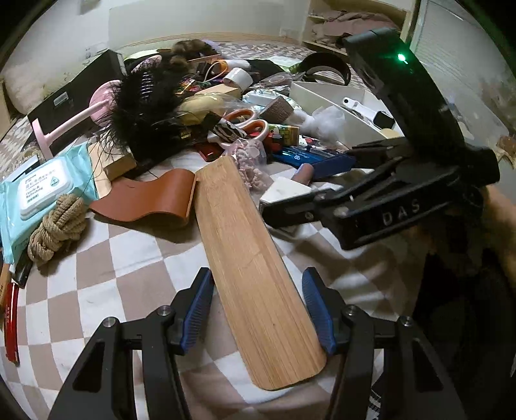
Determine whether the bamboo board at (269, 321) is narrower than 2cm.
No
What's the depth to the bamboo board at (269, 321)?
0.090m
